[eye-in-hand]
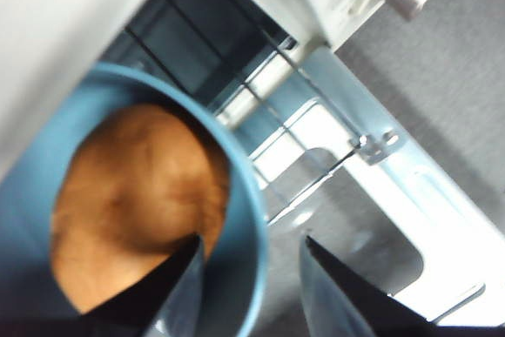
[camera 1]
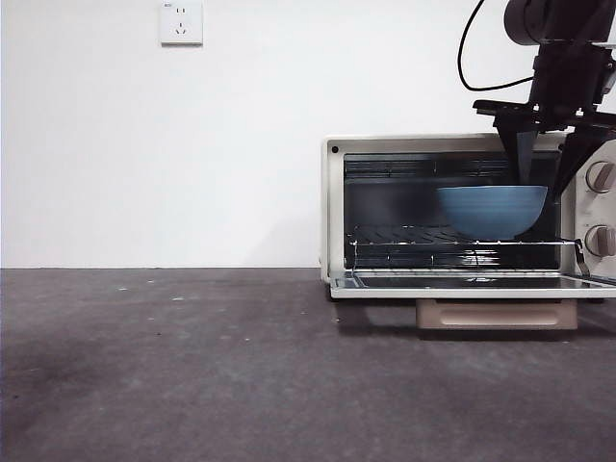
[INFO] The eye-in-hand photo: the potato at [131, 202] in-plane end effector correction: 0.04 m left, then 0.02 m up
